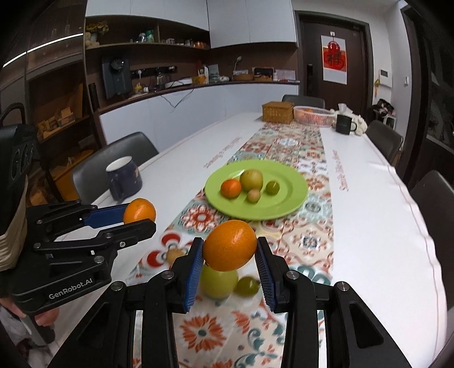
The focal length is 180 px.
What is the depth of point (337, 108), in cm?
180.4
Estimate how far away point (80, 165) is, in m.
0.41
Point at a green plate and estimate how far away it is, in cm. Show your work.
Position in the image: (292, 194)
Endpoints: (204, 190), (308, 190)
Span in pixels = 308 − 204 = 104 px
Physical span ≈ 21.5 cm
Depth = focal length × physical span ÷ span in pixels = 180 × 21.5 ÷ 104 = 37.2 cm
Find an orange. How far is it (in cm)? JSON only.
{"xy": [229, 247], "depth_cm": 10.1}
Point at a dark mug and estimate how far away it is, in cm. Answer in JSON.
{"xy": [123, 175], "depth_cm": 36.9}
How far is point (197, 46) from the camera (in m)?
1.52
